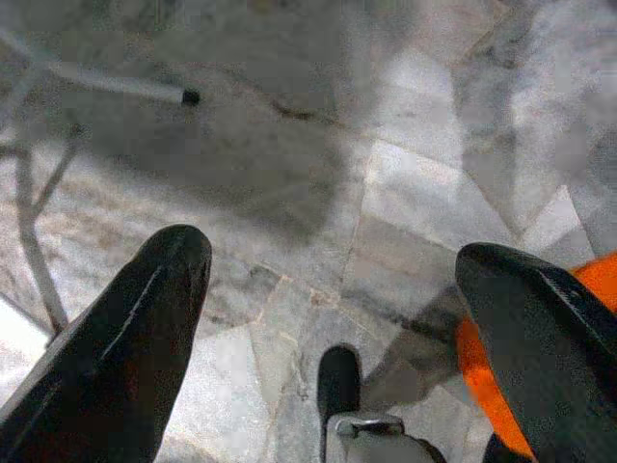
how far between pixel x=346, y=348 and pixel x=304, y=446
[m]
0.164 m
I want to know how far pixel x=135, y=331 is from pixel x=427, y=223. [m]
0.683 m
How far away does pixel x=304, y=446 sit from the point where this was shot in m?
0.613 m
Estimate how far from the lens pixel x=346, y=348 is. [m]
0.647 m
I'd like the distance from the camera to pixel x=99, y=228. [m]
0.680 m
